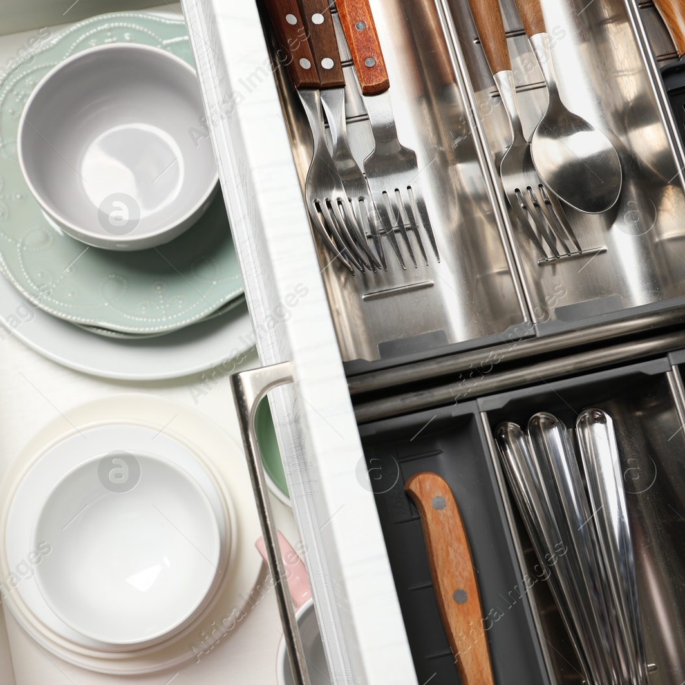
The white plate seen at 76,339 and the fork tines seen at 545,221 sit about 12 in from each other.
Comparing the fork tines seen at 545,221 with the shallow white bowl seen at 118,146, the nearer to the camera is the fork tines.
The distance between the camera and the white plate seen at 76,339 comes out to 21 in.
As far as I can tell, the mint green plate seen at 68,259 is 21 in from the camera.
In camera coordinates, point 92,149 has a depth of 22 in.
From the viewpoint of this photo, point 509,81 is 19 in away.
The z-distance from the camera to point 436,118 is 19 in.
